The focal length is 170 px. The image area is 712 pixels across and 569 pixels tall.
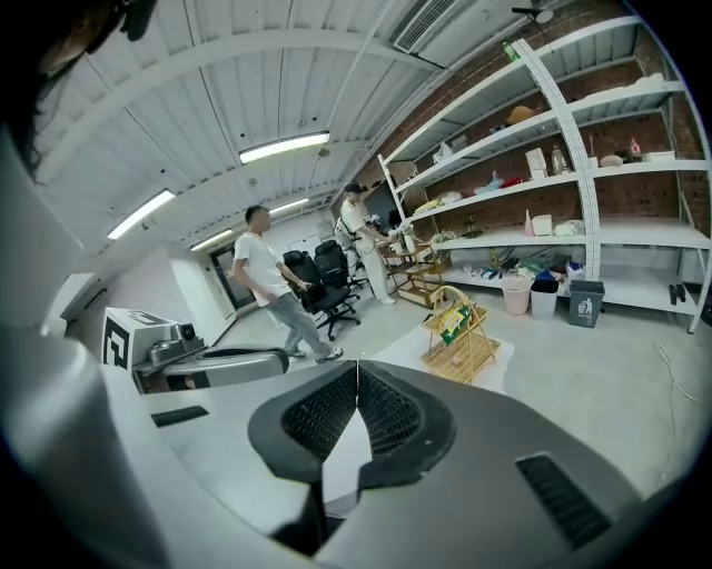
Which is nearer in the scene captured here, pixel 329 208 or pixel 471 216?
pixel 471 216

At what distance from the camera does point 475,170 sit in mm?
1547

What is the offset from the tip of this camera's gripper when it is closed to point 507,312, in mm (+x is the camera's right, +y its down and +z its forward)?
(1321, 254, 1063)

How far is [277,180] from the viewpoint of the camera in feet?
10.674

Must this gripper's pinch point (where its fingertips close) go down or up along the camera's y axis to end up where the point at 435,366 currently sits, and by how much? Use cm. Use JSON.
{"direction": "down", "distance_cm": 29.9}

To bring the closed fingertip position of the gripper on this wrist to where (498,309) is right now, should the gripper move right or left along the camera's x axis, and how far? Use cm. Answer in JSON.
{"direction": "right", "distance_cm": 131.2}

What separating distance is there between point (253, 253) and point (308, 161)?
285.3 centimetres

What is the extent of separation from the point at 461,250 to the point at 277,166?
11.327 feet

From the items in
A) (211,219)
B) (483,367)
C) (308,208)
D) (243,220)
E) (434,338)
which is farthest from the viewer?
(308,208)

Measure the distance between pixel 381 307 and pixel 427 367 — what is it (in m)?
1.710

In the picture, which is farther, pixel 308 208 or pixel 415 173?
pixel 308 208

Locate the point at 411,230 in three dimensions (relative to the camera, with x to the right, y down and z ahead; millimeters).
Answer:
(575, -511, 1732)

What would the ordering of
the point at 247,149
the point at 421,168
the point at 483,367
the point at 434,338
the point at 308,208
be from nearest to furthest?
1. the point at 483,367
2. the point at 434,338
3. the point at 247,149
4. the point at 421,168
5. the point at 308,208

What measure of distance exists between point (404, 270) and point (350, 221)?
34.22 inches

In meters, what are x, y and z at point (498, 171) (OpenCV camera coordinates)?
(1.536, -1.158, 1.322)

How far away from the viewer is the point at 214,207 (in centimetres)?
286.7

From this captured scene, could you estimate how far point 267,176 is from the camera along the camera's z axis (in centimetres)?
286.7

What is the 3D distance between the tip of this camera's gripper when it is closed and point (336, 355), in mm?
1688

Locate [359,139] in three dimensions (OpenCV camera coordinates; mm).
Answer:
(45, -2805, 2838)

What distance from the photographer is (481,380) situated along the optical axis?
454 mm

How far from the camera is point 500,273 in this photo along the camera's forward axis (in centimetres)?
142.9

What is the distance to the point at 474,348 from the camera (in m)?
0.575

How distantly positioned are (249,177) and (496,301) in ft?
13.882

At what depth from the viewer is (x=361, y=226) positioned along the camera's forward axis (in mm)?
1943

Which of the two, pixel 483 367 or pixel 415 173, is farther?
pixel 415 173

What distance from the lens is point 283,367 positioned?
0.139 meters

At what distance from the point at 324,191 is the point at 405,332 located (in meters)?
4.612
